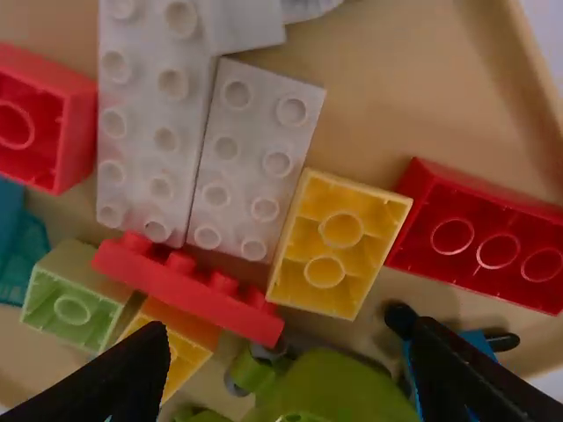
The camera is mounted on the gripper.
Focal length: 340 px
Looking at the image, is the red brick seen at (489, 238) situated on the gripper's left or right?
=> Right
Looking at the image, is the white brick seen at (256, 163) situated on the gripper's left or right?
=> Left
What is the projected distance from the fingertips to the white brick seen at (256, 163) along the approach direction?
=> Around 33 mm
Where along the depth axis is the red brick seen at (489, 238), counting from the camera?
=> Around 104 mm
